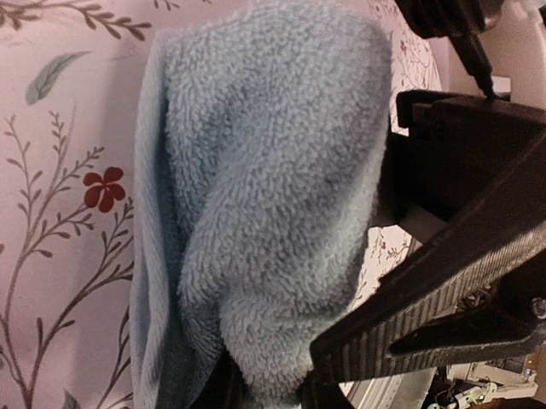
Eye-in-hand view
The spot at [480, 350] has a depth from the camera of 62 mm.
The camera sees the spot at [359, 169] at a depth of 72 mm.
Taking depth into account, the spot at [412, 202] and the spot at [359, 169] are 65 mm apart.
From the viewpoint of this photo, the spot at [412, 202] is 121 mm away.
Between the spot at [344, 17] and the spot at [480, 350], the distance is 102 mm.
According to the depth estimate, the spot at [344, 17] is 65 mm from the camera.
